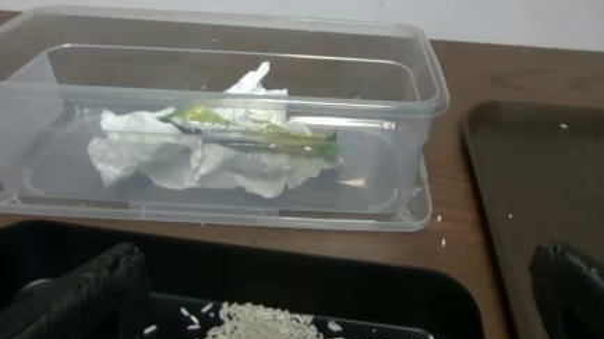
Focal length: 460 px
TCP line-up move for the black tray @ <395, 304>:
1.3 in to the right and 5.4 in down
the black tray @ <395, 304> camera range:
9.9 in
